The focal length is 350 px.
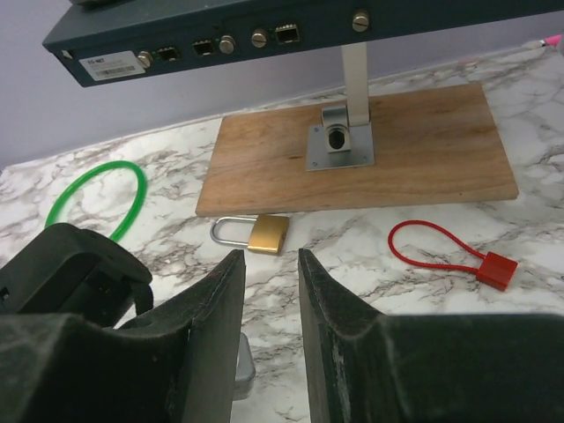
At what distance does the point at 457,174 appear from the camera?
1.494 ft

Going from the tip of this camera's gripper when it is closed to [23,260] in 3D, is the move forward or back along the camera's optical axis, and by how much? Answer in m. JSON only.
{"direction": "forward", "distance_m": 0.047}

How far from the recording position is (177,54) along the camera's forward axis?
0.837 feet

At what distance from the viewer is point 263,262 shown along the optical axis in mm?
467

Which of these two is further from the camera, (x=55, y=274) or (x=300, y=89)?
(x=300, y=89)

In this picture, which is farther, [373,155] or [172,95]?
[172,95]

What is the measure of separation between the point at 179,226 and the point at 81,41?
1.051ft

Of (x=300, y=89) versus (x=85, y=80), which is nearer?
(x=85, y=80)

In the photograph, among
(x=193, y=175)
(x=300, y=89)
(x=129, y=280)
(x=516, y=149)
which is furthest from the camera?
(x=300, y=89)

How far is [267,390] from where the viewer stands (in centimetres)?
37.4

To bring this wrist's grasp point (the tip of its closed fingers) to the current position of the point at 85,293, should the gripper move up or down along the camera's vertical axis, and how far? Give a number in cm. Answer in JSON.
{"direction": "down", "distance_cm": 2.7}

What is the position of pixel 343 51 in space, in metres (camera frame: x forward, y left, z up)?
(0.390, -0.067, 0.184)

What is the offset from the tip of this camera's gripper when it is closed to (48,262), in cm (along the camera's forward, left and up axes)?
(4.1, 12.5, -0.7)

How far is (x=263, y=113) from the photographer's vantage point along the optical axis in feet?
2.061

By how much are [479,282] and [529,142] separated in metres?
0.229

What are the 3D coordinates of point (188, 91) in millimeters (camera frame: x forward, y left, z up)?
(649, 181, 230)

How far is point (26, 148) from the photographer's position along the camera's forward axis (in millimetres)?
748

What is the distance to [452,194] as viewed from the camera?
44.1 centimetres

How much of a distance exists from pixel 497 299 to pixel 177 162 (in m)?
0.531

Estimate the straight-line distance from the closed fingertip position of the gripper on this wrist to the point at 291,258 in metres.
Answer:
0.314

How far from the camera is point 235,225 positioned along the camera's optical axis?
1.686 feet

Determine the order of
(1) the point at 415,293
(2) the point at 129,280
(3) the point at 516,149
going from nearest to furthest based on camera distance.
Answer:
1. (2) the point at 129,280
2. (1) the point at 415,293
3. (3) the point at 516,149

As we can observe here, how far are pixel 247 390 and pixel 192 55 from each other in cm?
24.9

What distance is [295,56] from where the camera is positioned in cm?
60.0

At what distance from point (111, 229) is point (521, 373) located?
62.5cm

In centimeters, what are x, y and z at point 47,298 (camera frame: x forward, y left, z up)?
(18.6, 12.9, -4.6)

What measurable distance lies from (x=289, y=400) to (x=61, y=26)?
0.401 metres
